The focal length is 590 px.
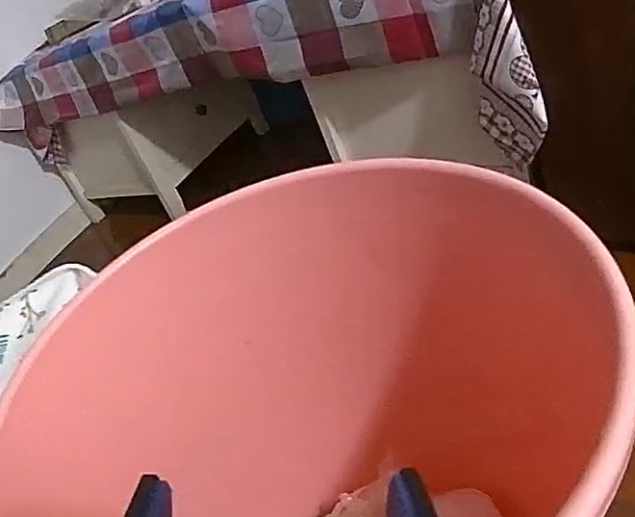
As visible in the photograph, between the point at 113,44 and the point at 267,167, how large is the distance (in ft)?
1.77

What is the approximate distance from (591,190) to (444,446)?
0.63 metres

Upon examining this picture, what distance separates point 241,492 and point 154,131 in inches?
48.89

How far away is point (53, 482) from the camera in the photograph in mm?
195

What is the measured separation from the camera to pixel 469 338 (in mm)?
266

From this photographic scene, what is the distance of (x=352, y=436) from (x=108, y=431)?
6.19 inches

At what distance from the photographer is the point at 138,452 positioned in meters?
0.25

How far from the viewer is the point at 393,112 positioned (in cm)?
102.6

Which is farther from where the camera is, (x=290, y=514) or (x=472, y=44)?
(x=472, y=44)

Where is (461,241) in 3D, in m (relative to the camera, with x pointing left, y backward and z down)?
(-0.059, -0.241, -0.008)

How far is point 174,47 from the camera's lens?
3.542 feet

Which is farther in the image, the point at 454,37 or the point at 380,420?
the point at 454,37

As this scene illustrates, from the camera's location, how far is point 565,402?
207 millimetres

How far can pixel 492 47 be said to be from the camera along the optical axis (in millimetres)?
754

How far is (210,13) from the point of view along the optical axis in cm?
97.5

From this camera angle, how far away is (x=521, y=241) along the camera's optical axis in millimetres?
208

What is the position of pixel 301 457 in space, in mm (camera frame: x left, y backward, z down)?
(9, -333, 116)

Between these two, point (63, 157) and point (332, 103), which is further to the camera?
point (63, 157)

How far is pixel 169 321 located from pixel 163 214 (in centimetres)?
133.8

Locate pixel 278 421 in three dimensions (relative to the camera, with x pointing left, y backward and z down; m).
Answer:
(0.021, -0.316, 0.089)

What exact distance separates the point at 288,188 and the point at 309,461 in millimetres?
168

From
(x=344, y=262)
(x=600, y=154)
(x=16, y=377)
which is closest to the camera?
(x=16, y=377)

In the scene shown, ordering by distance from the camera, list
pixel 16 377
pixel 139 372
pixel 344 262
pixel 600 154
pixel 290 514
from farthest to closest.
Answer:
pixel 600 154 > pixel 290 514 > pixel 344 262 > pixel 139 372 > pixel 16 377
